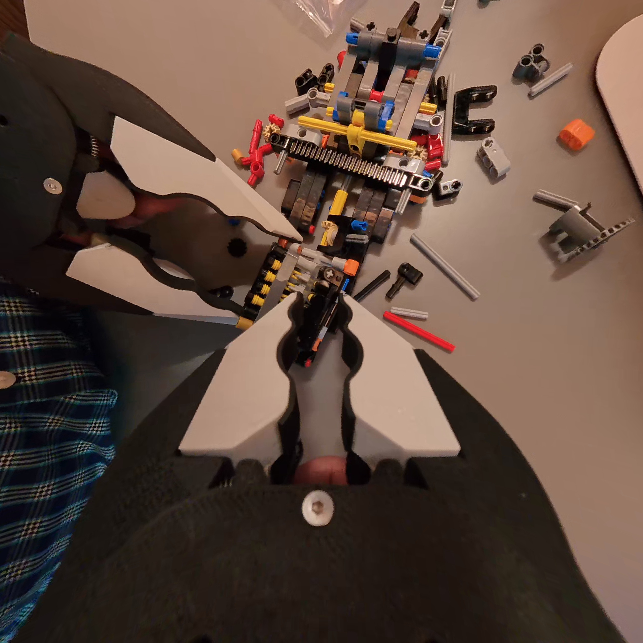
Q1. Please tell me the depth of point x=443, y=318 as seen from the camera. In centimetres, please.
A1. 17.1 centimetres.

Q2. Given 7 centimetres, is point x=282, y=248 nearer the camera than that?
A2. No.

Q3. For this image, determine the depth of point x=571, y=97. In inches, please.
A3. 6.3 inches.

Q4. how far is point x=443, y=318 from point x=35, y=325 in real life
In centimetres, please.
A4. 24.6 centimetres.

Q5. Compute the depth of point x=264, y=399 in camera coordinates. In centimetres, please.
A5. 7.5 centimetres.

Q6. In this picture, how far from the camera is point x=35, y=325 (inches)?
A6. 6.2 inches.

